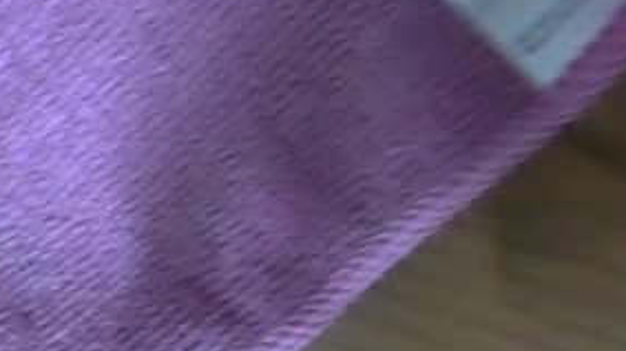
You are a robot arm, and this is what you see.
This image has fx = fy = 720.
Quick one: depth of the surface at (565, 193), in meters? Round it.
around 0.13 meters
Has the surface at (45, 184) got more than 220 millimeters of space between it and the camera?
no
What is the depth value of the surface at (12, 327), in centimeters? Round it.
around 13 centimeters
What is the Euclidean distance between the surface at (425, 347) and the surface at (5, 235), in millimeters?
around 79 millimeters
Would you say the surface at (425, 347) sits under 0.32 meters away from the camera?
yes
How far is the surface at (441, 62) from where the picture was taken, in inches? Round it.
around 5 inches
